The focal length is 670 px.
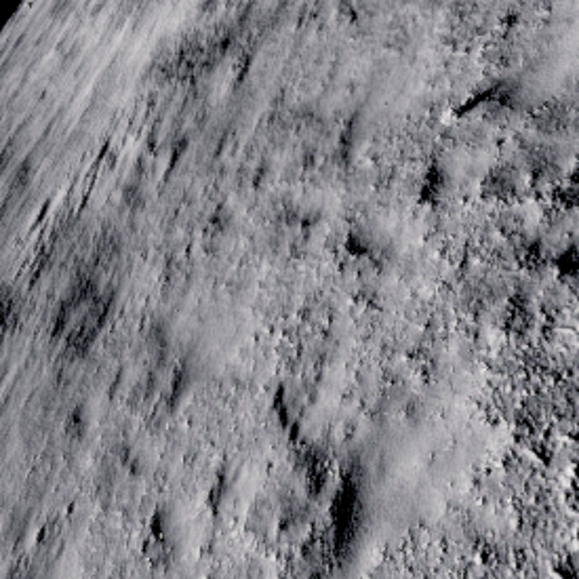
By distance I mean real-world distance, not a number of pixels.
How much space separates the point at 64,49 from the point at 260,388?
44512mm

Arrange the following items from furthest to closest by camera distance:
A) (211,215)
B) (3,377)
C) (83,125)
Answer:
(83,125) → (3,377) → (211,215)

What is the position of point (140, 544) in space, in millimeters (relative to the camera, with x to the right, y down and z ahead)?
(-1828, 3122, 7703)

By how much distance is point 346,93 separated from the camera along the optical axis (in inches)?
434

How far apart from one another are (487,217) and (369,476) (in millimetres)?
2832

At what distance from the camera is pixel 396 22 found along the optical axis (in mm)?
11204

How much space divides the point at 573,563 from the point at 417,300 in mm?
3164

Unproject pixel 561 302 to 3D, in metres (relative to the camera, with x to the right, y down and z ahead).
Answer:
(2.17, 0.17, 5.93)

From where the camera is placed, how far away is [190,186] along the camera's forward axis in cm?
1352

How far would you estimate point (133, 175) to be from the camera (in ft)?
54.8

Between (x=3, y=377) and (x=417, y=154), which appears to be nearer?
(x=417, y=154)

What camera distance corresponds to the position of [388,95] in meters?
10.1

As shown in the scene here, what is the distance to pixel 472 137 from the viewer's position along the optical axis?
8.14 meters

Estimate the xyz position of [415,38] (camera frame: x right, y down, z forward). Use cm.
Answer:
(163, -330, 1046)

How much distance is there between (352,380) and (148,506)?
3.19 metres

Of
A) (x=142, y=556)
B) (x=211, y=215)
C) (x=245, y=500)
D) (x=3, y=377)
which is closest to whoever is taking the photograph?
(x=245, y=500)

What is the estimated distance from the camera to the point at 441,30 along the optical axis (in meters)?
10.1

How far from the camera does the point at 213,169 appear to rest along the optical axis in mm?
13151

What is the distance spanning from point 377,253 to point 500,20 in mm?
3298

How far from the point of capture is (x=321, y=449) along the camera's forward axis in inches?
263

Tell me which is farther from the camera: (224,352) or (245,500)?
(224,352)

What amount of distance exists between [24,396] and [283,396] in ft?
26.1

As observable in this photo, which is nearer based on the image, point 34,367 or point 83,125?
point 34,367
